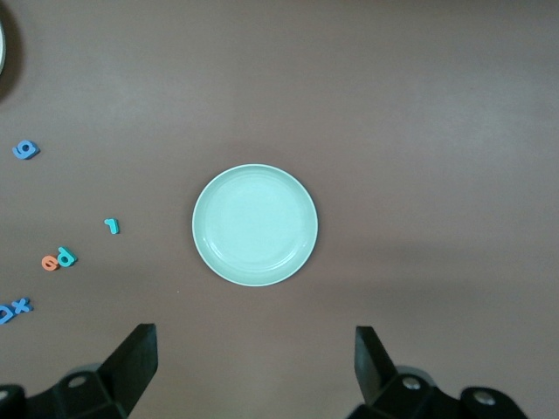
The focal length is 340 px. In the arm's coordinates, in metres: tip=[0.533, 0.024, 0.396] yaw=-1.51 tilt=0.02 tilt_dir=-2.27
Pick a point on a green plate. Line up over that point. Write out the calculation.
Green plate: pixel (255, 224)
Where the gripper would land: (269, 216)
Gap right in the image ≈ -0.023 m
Gap up in the image ≈ -0.014 m
Image right, in the arm's axes = (cos(yaw), sin(yaw)) = (cos(-1.51), sin(-1.51)) = (0.061, -0.998)
Image up, in the arm's axes = (-sin(yaw), cos(yaw)) = (0.998, 0.061)
Move = gap right × image right + gap up × image up = -0.023 × (0.061, -0.998) + (-0.014) × (0.998, 0.061) = (-0.015, 0.022) m
Target = tip + move = (0.533, 0.024) + (-0.015, 0.022) = (0.518, 0.046) m
Distance to move = √((-0.015)² + 0.022²) = 0.027 m
Lined up to begin with (within 0.02 m)? 0.027 ≥ 0.02, so no
